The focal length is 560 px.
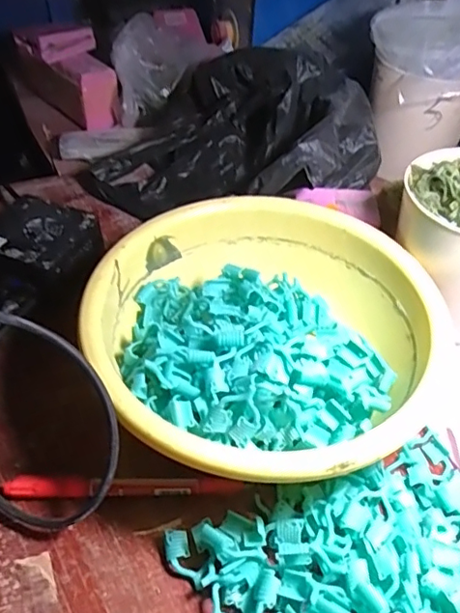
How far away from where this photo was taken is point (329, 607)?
0.264 m

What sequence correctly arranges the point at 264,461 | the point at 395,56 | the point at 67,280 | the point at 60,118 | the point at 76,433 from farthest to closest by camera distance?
the point at 60,118, the point at 395,56, the point at 67,280, the point at 76,433, the point at 264,461

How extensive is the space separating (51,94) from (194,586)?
26.27 inches

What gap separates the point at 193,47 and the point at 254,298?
0.440 meters

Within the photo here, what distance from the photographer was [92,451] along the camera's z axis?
35.6cm

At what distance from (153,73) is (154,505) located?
1.688 feet

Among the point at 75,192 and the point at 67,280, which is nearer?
the point at 67,280

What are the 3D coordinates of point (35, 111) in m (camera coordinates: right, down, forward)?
(-0.258, -0.259, 0.747)

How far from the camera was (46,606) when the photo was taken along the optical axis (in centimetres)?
29.7

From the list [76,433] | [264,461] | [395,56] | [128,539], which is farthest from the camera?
[395,56]

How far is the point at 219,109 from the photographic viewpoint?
1.800 feet

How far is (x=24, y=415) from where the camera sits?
1.250 feet

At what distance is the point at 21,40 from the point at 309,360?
579 millimetres

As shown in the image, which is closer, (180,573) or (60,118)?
(180,573)

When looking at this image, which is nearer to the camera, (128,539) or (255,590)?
(255,590)

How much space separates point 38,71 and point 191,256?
428mm

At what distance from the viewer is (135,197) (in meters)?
0.555

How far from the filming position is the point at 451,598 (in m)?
0.259

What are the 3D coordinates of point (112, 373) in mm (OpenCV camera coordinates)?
(-67, 38, 317)

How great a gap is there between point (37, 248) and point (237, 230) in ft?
0.506

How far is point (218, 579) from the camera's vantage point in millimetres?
294

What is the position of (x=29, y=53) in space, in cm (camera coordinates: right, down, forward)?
(-24.1, -30.5, 68.0)

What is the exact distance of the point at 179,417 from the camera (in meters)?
0.312
